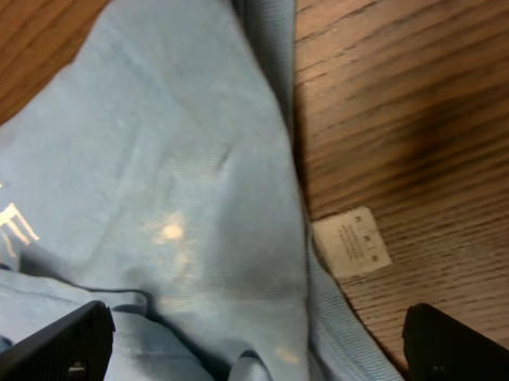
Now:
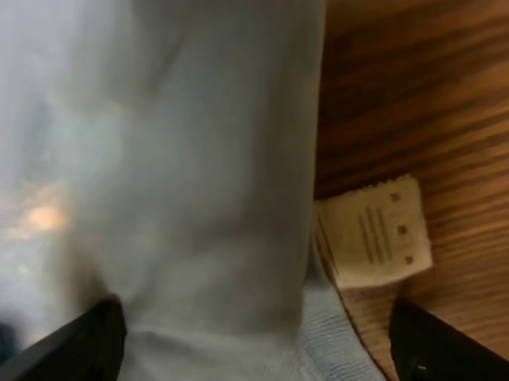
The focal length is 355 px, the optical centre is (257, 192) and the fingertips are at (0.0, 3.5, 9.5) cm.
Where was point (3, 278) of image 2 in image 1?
[150, 265]
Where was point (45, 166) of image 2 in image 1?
[173, 204]
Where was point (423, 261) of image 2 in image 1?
[384, 259]
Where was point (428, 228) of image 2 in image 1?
[383, 237]
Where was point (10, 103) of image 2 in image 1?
[158, 176]
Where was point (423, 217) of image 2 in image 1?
[378, 230]
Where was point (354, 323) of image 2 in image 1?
[350, 303]
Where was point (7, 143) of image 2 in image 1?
[156, 194]
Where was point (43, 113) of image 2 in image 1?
[172, 180]
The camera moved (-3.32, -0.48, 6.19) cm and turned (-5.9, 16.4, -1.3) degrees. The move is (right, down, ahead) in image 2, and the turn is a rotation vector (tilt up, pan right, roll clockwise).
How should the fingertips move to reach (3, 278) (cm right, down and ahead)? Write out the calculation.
In image 1: (150, 265)
Lens distortion: small
With the camera's turn undone = (150, 265) rotated by (5.9, -16.4, 1.3) degrees = (26, 231)
Parallax in y = 231 - 278 = -47 px
Pixels from centre = 231 - 192 = 39 px
Depth = (focal length × move down - pixels from centre × move ahead) / parallax = (355 × (-0.48) - 39 × 6.19) / (-47) = (-170.4 - 241.41) / (-47) = -411.81 / (-47) = 8.8 cm
Right of the camera = (x - centre x) × depth / focal length = (3 - 257) × 8.8 / 355 = -6.3 cm
Down from the camera = (y - centre y) × depth / focal length = (278 - 192) × 8.8 / 355 = 2.1 cm
Offset = (right, down, depth) - fingertips = (-6.3, 2.1, 8.8) - (0.0, 3.5, 9.5) = (-6.3, -1.4, -0.7) cm
Between the fingers? no
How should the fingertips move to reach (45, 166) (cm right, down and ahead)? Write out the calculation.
In image 1: (173, 204)
Lens distortion: small
With the camera's turn undone = (173, 204) rotated by (5.9, -16.4, 1.3) degrees = (54, 163)
Parallax in x = 54 - 45 = 9 px, too small to triangulate
Depth ≈ 8.0 cm
Right of the camera = (x - centre x) × depth / focal length = (45 - 257) × 8.0 / 355 = -4.8 cm
Down from the camera = (y - centre y) × depth / focal length = (166 - 192) × 8.0 / 355 = -0.6 cm
Offset = (right, down, depth) - fingertips = (-4.8, -0.6, 8.0) - (0.0, 3.5, 9.5) = (-4.8, -4.1, -1.5) cm
Between the fingers? no
